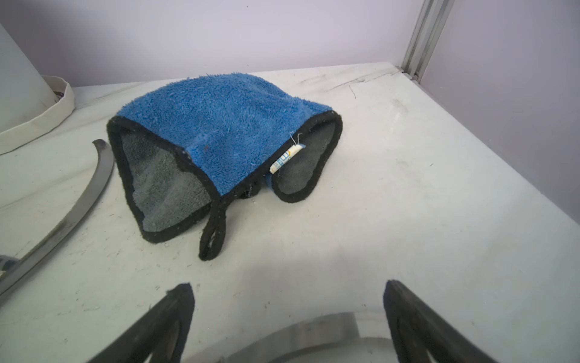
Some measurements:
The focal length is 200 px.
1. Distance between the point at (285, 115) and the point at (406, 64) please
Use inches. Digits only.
14.6
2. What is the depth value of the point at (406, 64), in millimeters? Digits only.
396
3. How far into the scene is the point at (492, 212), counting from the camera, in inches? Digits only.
6.8
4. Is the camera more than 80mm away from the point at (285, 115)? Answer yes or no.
yes
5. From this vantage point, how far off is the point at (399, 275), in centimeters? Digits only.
14.0
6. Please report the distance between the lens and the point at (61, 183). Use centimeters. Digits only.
19.0
